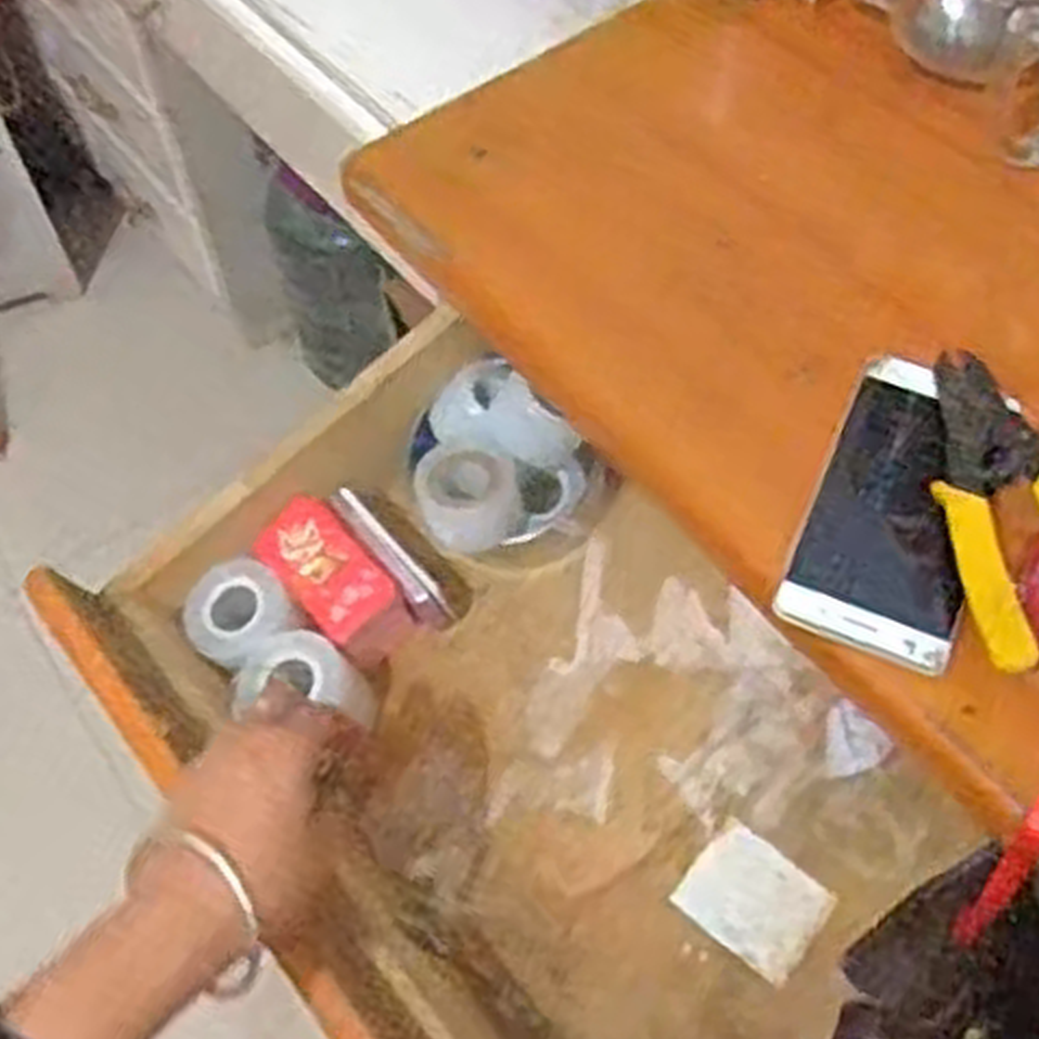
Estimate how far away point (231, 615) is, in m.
0.689
